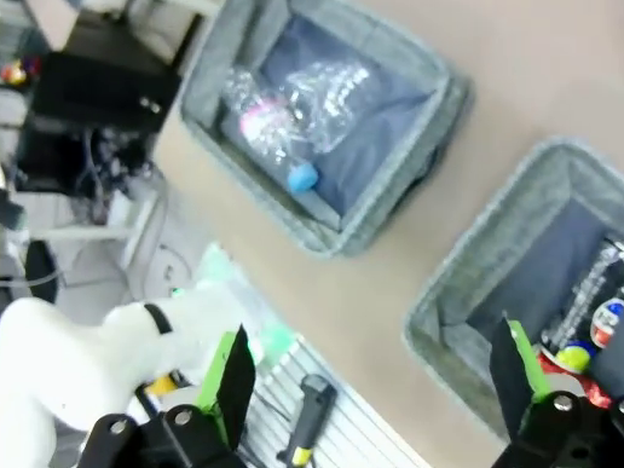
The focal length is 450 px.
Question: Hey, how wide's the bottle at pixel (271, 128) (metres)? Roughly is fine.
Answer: 0.06 metres.

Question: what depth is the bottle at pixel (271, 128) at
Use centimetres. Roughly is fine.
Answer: 47 centimetres.

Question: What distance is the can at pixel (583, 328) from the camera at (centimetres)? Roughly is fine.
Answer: 31 centimetres.

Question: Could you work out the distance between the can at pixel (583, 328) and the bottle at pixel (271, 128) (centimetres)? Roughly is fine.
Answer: 37 centimetres.

